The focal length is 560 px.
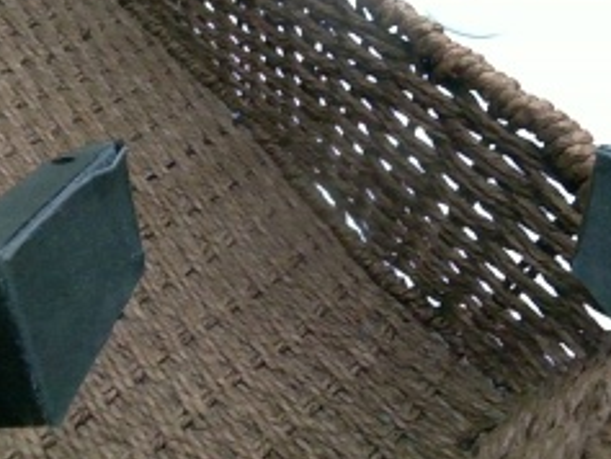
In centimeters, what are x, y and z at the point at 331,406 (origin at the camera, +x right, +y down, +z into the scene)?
(1.0, 6.7, 21.1)

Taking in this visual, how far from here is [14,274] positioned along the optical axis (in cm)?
6.7

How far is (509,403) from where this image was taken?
21.3cm

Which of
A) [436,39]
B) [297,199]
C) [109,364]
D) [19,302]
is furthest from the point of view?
[297,199]

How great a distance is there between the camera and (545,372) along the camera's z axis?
190mm

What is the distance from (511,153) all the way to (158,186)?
16.3 cm

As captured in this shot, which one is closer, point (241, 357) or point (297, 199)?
point (241, 357)

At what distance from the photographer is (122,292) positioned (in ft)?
0.31

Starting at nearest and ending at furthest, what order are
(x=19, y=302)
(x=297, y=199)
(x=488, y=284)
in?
1. (x=19, y=302)
2. (x=488, y=284)
3. (x=297, y=199)

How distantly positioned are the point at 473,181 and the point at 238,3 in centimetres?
12.4

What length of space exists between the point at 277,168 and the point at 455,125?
0.12 m

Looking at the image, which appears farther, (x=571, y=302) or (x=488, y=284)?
(x=488, y=284)

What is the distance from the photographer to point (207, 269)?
0.24 m

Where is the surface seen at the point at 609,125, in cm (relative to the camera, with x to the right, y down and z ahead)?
(17.6, -6.0, 31.5)

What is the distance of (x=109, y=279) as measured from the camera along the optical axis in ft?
0.29

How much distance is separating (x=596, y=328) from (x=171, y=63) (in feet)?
0.79

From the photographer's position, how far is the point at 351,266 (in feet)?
0.80

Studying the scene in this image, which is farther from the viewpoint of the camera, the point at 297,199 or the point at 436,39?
the point at 297,199

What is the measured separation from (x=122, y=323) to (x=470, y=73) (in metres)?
0.16

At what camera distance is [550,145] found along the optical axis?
14.0 cm

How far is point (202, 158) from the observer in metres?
0.27

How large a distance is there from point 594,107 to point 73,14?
0.30m

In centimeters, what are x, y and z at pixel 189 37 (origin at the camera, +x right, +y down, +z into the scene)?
(-5.8, -9.6, 28.1)
